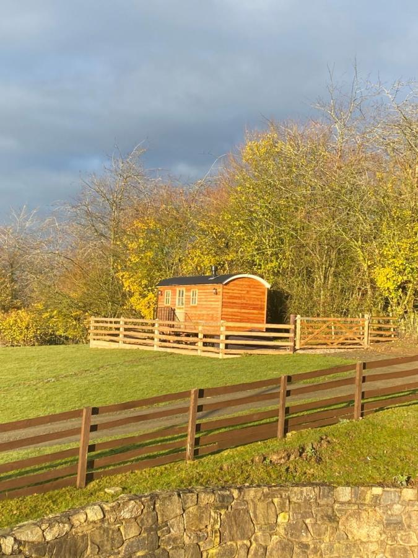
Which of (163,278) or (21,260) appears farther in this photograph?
(21,260)

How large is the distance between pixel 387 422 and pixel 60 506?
235 inches

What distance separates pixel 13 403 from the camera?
480 inches

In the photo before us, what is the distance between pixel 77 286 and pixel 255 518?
27.4 m

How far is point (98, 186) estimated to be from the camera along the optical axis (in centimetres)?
3450

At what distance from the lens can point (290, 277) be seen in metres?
27.7

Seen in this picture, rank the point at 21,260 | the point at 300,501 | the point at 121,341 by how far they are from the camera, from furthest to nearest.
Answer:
the point at 21,260
the point at 121,341
the point at 300,501

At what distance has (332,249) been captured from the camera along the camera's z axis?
2609 centimetres

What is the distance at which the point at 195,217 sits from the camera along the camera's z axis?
106ft

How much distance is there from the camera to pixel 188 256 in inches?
1209

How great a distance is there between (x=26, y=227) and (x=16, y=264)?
10.2ft

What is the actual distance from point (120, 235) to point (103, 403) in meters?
23.1

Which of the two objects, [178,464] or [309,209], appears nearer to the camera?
[178,464]

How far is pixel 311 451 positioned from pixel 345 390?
14.4 feet

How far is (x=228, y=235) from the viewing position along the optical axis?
29594mm

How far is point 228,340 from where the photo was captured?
19719 mm

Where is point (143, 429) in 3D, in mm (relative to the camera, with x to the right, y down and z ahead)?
(-1154, 2677, 9234)

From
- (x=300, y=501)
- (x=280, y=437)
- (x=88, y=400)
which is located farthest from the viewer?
(x=88, y=400)

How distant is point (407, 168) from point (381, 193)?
4.67ft

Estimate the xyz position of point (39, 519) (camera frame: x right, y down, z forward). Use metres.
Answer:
(-1.87, 2.66, 5.75)

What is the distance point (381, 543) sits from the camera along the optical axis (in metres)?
7.26

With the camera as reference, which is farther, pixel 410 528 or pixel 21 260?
pixel 21 260

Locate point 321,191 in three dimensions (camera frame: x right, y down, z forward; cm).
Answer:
(521, -404, 2416)
